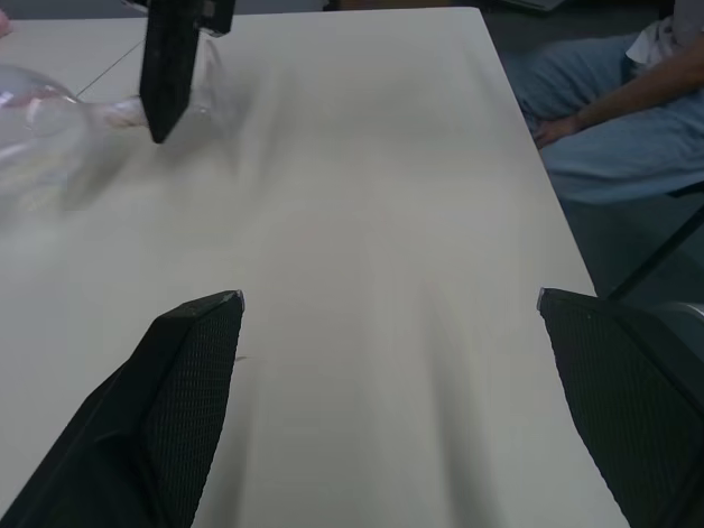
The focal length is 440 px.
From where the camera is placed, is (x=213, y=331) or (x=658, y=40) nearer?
(x=213, y=331)

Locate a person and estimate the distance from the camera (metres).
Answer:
(624, 109), 0.878 metres

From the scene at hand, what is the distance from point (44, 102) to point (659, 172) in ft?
3.18

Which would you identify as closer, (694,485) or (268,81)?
(694,485)

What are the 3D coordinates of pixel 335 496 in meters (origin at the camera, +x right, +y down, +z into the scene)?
(-0.006, 0.080, 0.152)

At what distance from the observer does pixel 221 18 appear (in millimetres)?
244

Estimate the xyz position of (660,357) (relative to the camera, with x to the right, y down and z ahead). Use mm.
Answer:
(47, 14, 66)

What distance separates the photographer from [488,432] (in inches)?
6.55

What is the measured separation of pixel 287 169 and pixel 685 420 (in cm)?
26.6

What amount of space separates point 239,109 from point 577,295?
12.77 inches

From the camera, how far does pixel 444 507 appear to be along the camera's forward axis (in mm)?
149

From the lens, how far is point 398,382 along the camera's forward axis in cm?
18.2

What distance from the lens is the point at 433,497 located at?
0.15 m

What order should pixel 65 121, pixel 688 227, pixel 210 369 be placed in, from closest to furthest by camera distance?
pixel 210 369
pixel 65 121
pixel 688 227

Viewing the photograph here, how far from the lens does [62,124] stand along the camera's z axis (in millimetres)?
247

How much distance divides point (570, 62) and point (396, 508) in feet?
3.42

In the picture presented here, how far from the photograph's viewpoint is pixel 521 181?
0.28 meters

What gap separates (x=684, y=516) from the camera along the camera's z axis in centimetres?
6.0
